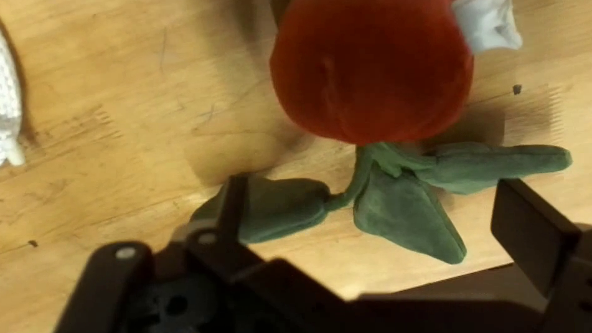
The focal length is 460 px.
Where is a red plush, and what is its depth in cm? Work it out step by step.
Location: (372, 58)
Edges: (270, 59), (467, 44)
Span in pixels = √((467 - 270)² + (59 - 44)²) = 198 px
Actual span ≈ 6.6 cm
Distance = focal length × actual span / span in pixels = 460 × 6.6 / 198 = 15.3 cm
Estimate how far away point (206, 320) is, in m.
0.115
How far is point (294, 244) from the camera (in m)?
0.307
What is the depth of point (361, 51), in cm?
14.5
